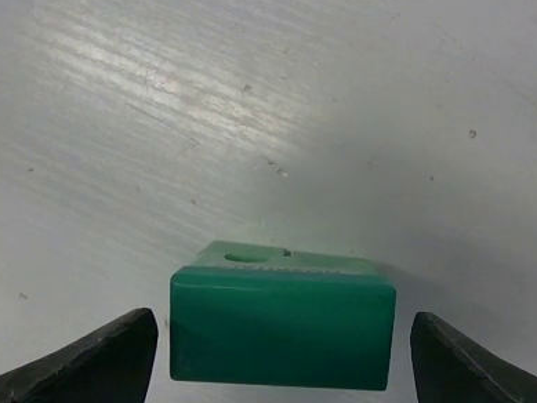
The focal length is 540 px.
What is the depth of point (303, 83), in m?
0.20
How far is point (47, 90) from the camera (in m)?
0.20
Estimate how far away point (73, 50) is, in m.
0.20
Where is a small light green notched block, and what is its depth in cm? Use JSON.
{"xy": [267, 315], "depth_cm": 14.5}
